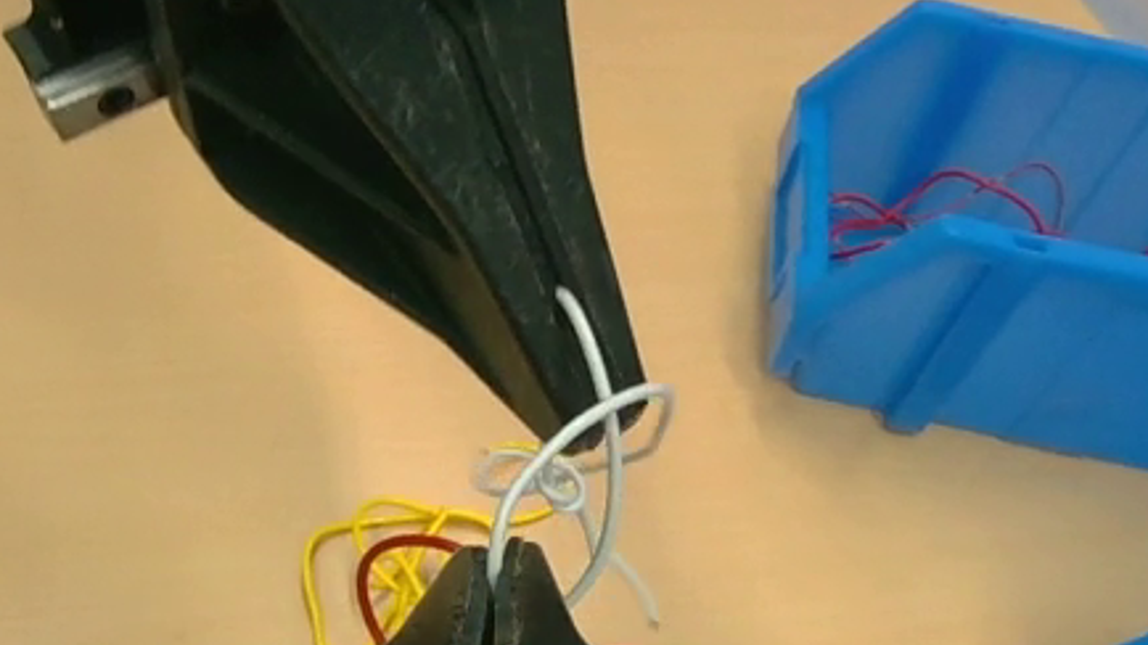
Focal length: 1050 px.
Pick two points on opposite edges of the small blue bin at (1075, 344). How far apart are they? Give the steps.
Real span ≈ 17.2 cm
Opposite edges: (1040, 444), (1127, 47)
Span in pixels = √((1127 − 1040)² + (444 − 47)²) = 406 px
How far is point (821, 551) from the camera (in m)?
0.404
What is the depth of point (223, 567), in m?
0.368
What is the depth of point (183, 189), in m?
0.476
